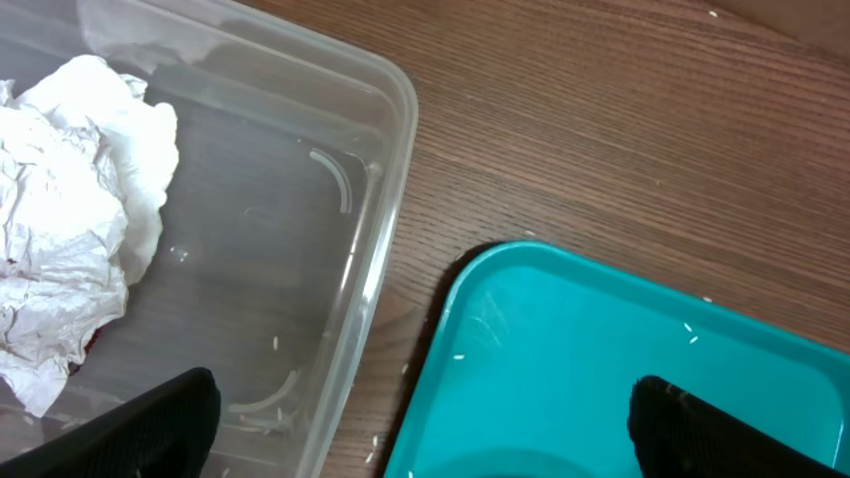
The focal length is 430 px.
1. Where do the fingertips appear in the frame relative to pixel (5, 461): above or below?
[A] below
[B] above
B
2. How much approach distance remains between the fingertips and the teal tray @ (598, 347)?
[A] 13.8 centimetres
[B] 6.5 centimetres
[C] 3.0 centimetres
A
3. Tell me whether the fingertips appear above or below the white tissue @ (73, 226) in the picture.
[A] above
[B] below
B
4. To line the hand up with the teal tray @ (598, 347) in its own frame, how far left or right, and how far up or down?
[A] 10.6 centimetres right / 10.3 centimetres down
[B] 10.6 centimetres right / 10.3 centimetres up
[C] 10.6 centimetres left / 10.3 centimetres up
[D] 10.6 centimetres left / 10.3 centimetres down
A
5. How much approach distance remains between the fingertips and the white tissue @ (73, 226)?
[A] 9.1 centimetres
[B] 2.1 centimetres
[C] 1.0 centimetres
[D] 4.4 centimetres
A
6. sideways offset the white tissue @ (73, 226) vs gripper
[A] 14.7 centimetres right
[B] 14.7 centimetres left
B
